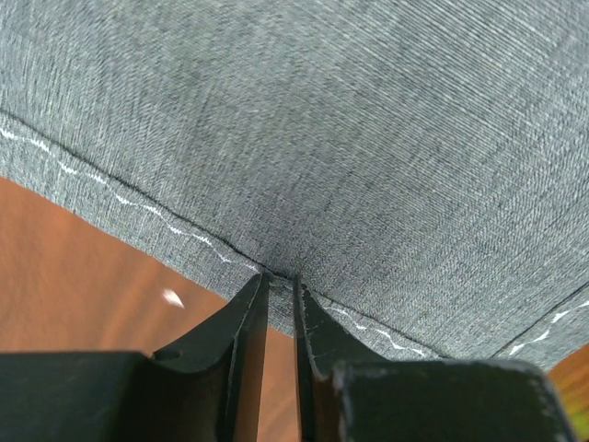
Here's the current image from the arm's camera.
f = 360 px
<question>How far is the point at (144, 262) from me, looking through this camera?
1: 15.3 cm
2: 7.1 cm</question>
<answer>1</answer>
<question>Is the point at (433, 188) farther from the camera than the point at (386, 308)?
1: Yes
2: No</question>
<answer>2</answer>
<question>Say the depth of the point at (47, 154).
1: 12.9 cm
2: 7.2 cm</question>
<answer>1</answer>
